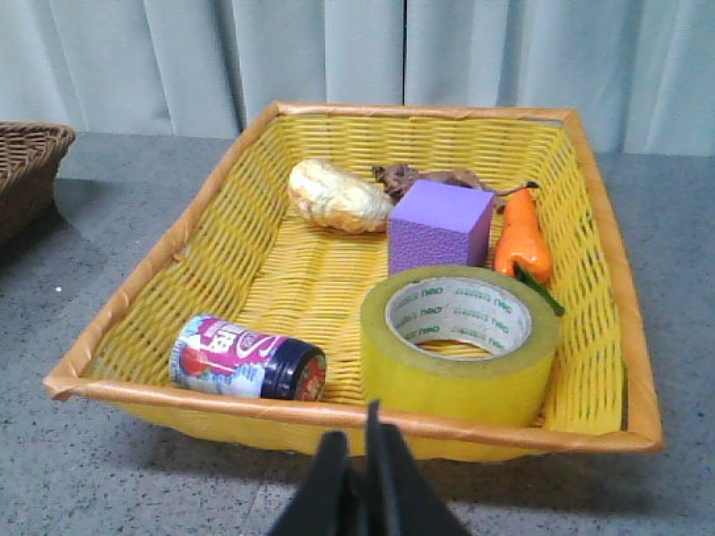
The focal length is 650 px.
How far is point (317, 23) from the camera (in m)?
0.699
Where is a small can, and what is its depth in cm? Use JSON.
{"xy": [224, 358], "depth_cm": 35.2}
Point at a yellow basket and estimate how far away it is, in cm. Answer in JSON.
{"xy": [238, 257], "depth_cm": 49.4}
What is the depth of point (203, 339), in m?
0.360
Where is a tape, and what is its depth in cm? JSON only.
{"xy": [481, 308], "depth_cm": 40.5}
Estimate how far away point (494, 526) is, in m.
0.321
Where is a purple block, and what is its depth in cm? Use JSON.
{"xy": [440, 223], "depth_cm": 44.2}
